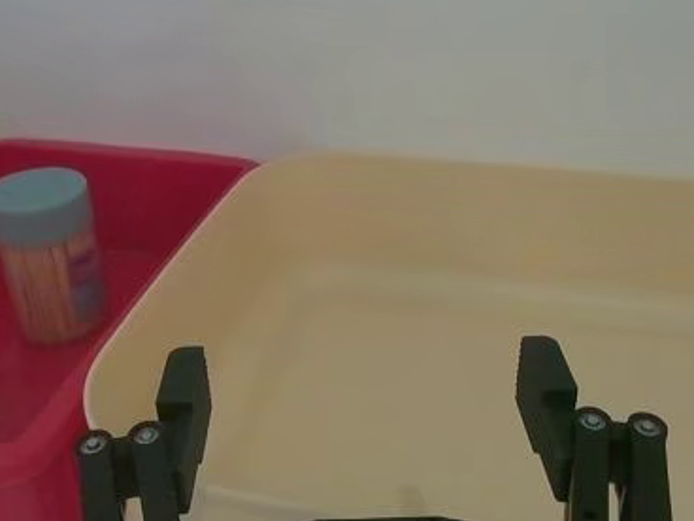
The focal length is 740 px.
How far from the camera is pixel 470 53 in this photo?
38.0 cm

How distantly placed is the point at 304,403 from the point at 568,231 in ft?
0.553

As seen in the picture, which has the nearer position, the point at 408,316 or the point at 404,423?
the point at 404,423

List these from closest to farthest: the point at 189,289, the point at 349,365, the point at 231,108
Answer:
1. the point at 189,289
2. the point at 349,365
3. the point at 231,108

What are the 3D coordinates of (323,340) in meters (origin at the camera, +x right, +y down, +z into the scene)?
(-0.012, 0.041, 0.388)

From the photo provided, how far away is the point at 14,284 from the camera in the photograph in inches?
14.32

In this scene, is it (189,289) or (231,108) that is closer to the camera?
(189,289)

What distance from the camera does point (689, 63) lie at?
357mm

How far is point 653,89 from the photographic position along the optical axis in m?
0.368

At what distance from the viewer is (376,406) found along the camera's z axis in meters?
0.352

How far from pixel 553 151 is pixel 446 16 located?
0.092 meters

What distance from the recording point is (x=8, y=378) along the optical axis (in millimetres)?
360

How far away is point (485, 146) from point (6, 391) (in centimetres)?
27.2

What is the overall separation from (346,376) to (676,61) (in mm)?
224

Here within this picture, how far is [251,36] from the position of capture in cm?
40.2

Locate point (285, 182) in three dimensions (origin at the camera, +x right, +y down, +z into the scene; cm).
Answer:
(-3.4, -4.3, 40.6)

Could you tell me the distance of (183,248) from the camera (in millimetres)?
316

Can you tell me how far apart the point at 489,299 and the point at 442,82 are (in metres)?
0.122

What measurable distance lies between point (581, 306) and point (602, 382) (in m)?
0.061

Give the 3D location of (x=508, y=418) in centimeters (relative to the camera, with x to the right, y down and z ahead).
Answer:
(7.3, 7.2, 34.6)

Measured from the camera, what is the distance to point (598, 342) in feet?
1.237

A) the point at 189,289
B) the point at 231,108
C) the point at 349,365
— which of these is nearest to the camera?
the point at 189,289

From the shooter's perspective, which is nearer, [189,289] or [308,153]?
[189,289]
